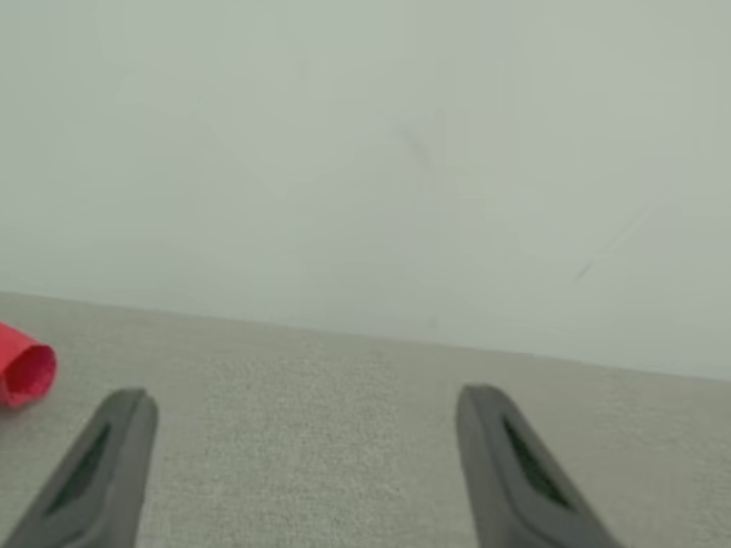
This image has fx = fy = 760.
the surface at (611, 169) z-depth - 65.8 cm.
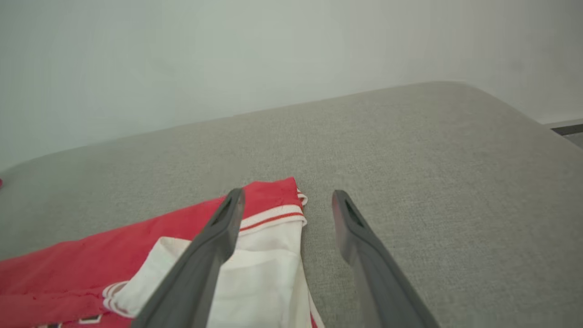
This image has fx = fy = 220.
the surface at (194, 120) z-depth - 64.1 cm.
